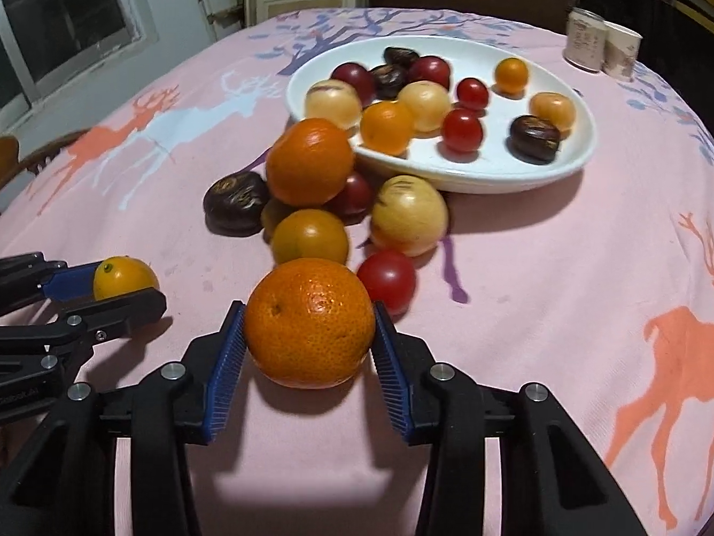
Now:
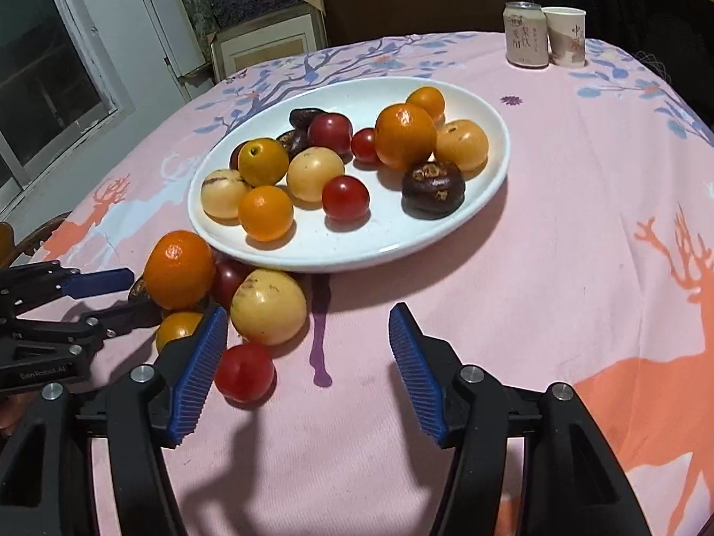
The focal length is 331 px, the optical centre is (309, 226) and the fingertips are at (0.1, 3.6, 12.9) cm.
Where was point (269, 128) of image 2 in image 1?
[355, 60]
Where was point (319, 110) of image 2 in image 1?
[415, 52]
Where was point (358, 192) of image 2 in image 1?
[477, 127]
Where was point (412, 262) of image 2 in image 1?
[522, 199]
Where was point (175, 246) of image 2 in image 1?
[317, 134]
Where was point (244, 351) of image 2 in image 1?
[391, 258]
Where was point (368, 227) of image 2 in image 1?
[479, 162]
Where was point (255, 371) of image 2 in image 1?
[409, 277]
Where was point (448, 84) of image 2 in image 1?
[530, 61]
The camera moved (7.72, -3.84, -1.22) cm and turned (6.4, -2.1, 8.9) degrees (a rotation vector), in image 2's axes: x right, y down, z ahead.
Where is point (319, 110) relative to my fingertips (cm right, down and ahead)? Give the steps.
Same point in image 1: (415, 52)
Lens distortion: too large to triangulate
Estimated depth: about 29.0 cm
Right of the camera: about 0.9 cm
Down from the camera: about -10.6 cm
Offset = (right, down, depth) - fingertips = (0.9, -10.6, 29.0) - (0.1, 3.6, 12.9) = (0.8, -14.2, 16.1) cm
Between the fingers? no
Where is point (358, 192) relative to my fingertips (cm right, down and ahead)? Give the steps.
Same point in image 1: (477, 127)
Lens distortion: too large to triangulate
Estimated depth: about 20.0 cm
Right of the camera = (x - centre x) * depth / focal length = (358 - 309) * 20.0 / 331 = 3.0 cm
Down from the camera = (y - centre y) * depth / focal length = (192 - 226) * 20.0 / 331 = -2.1 cm
Offset = (right, down, depth) - fingertips = (3.0, -2.1, 20.0) - (0.1, 3.6, 12.9) = (2.9, -5.7, 7.1) cm
Between the fingers? no
